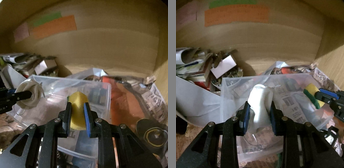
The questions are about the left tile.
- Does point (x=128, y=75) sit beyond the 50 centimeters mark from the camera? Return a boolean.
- false
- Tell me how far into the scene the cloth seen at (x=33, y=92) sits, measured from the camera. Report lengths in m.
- 0.156 meters, roughly.
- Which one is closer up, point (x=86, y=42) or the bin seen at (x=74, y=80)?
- The bin seen at (x=74, y=80) is closer.
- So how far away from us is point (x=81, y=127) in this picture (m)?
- I'd estimate 0.099 meters.
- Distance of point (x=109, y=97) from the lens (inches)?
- About 5.9 inches.
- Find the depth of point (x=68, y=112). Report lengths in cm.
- About 8.6 centimeters.
